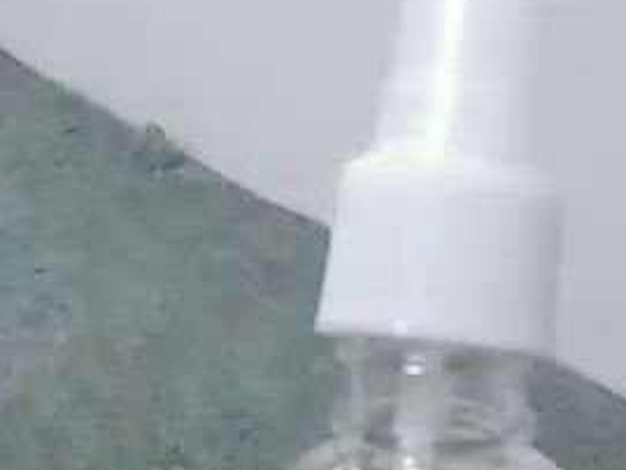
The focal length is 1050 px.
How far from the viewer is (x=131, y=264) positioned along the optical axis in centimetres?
52.0

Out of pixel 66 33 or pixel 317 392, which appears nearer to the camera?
pixel 317 392

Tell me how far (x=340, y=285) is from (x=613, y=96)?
1.182 ft

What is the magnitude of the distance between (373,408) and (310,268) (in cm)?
42.5

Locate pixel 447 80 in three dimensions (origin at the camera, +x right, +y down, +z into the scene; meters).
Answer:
(0.014, -0.016, 0.111)

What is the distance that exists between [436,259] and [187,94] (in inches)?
19.80

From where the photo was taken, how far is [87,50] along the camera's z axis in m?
0.63

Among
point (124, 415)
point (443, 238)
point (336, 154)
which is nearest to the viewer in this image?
point (443, 238)

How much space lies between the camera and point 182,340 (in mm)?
479

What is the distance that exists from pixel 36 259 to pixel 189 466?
5.79 inches

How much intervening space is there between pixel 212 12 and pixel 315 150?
88mm

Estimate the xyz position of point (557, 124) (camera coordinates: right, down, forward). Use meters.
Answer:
(0.109, -0.050, 0.466)

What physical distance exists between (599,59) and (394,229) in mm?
359

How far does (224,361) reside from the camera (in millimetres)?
472

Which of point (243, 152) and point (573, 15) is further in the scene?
point (243, 152)

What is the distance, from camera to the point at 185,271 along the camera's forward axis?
0.52 metres

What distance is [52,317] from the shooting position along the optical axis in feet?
1.58

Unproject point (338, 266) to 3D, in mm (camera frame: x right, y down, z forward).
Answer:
(3, 3, 113)

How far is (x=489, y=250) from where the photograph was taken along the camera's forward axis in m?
0.11

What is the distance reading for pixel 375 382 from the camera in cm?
11.3

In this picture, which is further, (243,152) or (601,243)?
(243,152)

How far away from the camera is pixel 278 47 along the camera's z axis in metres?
0.55

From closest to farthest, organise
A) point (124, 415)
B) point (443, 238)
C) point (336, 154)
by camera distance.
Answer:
point (443, 238) < point (124, 415) < point (336, 154)
